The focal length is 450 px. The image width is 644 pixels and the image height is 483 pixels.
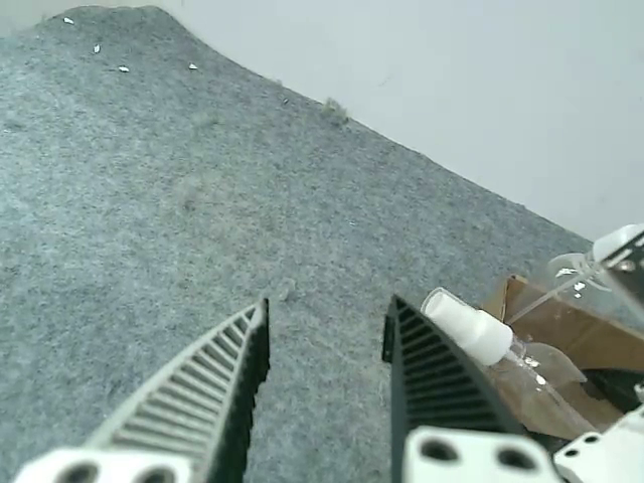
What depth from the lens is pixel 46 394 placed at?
24.5 centimetres

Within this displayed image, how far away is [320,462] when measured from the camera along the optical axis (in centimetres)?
26.0

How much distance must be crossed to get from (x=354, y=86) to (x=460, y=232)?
22.7 cm

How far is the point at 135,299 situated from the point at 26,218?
0.103 m

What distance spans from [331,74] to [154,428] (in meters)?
0.522

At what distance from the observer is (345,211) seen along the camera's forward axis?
0.414m

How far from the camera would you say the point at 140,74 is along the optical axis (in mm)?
465

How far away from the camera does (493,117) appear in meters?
0.497

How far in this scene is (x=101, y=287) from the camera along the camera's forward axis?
0.977 ft

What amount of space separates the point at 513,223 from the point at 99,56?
460 mm

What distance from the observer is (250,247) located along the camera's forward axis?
14.05 inches

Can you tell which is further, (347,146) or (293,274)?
(347,146)

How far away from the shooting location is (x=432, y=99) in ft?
1.688

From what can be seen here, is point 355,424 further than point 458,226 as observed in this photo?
No

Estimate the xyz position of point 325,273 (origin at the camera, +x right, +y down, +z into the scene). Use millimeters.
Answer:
(3, 22, 359)

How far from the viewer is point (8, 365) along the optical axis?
0.827 ft

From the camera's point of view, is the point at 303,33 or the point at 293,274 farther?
the point at 303,33

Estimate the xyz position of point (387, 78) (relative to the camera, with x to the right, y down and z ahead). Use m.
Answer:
(0.076, -0.191, 0.523)

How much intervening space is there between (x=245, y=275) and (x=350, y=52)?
32.2 centimetres

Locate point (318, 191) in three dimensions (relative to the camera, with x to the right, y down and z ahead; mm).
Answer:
(-3, -50, 423)

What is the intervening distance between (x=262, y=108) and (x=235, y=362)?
0.424 meters
